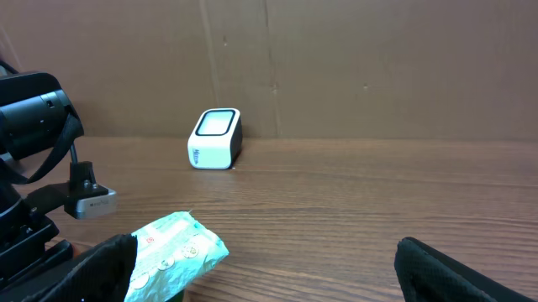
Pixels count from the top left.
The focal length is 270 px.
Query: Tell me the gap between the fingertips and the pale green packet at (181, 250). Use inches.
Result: about 5.3 in
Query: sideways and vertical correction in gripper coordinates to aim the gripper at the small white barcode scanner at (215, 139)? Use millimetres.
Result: left: 100 mm, down: 127 mm
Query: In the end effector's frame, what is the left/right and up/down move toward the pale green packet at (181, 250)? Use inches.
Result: left: 2.5 in, down: 3.3 in
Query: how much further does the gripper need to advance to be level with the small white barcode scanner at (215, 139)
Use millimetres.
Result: about 410 mm
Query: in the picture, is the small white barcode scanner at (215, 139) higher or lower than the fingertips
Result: higher
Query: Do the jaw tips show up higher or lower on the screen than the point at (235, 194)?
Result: lower
